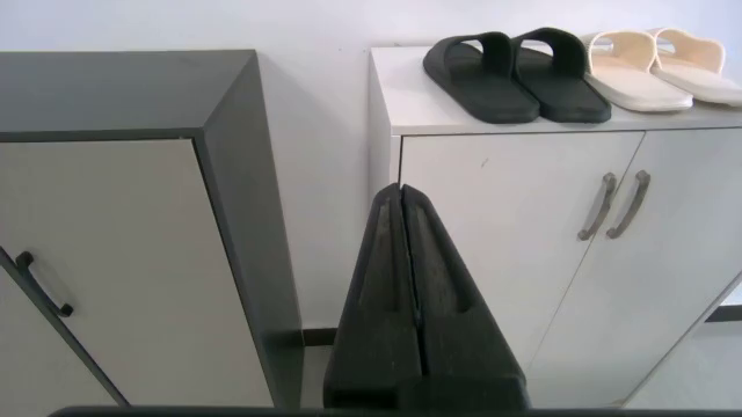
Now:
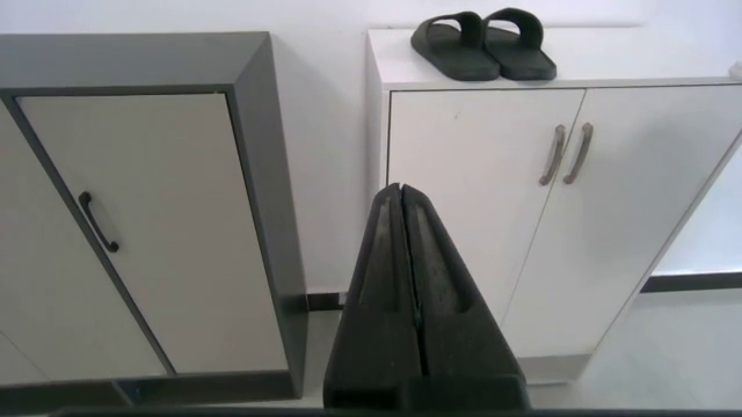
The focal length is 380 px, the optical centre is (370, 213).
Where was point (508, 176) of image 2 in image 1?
[541, 229]
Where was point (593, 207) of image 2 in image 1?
[638, 262]
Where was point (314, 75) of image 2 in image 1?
[310, 99]
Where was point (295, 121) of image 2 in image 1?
[288, 148]
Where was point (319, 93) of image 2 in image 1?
[315, 118]
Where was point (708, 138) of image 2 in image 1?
out of view
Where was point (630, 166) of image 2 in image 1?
[689, 218]
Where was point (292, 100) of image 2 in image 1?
[285, 125]
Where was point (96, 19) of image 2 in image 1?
[54, 34]
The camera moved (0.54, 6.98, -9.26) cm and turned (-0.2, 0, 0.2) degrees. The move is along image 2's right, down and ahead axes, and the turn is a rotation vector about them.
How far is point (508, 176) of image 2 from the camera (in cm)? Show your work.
In image 1: (541, 229)
Lens distortion: small
Without the rotation = (541, 229) rotated by (0.2, 0, -0.2) degrees = (541, 227)
Disparity in y = 227 − 176 = 51 px
Pixels from centre = 227 − 213 = 14 px
Depth = (focal length × move down − pixels from centre × move ahead) ÷ disparity = (380 × 6.98 − 14 × (-9.26)) ÷ 51 = (2652.4 − (-129.64)) ÷ 51 = 2782.04 ÷ 51 = 54.5 cm
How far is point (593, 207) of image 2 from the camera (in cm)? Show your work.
In image 1: (638, 262)
Lens distortion: small
Without the rotation = (638, 262) rotated by (0.2, 0, -0.2) degrees = (638, 260)
Disparity in y = 260 − 207 = 53 px
Pixels from centre = 260 − 213 = 47 px
Depth = (focal length × move down − pixels from centre × move ahead) ÷ disparity = (380 × 6.98 − 47 × (-9.26)) ÷ 53 = (2652.4 − (-435.22)) ÷ 53 = 3087.62 ÷ 53 = 58.3 cm
